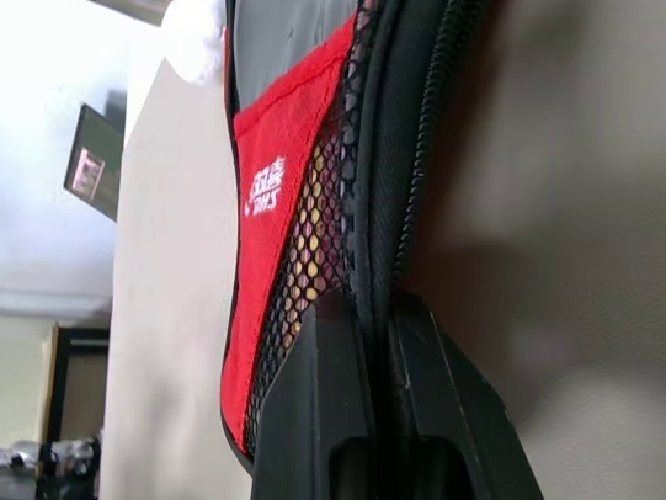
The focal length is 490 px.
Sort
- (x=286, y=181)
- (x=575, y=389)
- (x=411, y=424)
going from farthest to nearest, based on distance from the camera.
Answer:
(x=286, y=181) → (x=575, y=389) → (x=411, y=424)

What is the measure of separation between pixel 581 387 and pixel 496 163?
46mm

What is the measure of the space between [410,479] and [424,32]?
0.07 m

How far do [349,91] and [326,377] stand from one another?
4.9cm

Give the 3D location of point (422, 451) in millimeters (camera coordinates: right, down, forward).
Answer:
(11, 26, 62)

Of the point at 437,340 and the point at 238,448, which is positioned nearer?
the point at 437,340

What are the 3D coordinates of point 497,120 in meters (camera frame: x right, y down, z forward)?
(0.034, -0.027, 0.103)

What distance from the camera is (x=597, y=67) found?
8.8 centimetres

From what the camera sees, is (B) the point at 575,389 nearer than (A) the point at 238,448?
Yes

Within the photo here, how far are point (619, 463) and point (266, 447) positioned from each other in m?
0.06

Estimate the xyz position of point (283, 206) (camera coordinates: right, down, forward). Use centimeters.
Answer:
(-1.3, -1.1, 12.3)

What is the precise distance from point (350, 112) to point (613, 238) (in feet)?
0.16

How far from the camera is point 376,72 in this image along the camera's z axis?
8.3 cm

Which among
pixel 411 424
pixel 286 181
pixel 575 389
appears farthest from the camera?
pixel 286 181

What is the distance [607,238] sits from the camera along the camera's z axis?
8.4 centimetres

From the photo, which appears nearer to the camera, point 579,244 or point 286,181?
point 579,244

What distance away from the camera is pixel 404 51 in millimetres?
82

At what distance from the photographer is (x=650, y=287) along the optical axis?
3.12 inches

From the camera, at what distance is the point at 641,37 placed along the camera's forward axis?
0.272ft

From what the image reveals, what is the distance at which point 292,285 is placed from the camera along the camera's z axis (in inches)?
4.51

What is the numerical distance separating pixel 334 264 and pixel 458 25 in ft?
0.15

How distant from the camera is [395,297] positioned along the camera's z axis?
0.08 meters

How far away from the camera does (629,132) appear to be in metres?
0.08
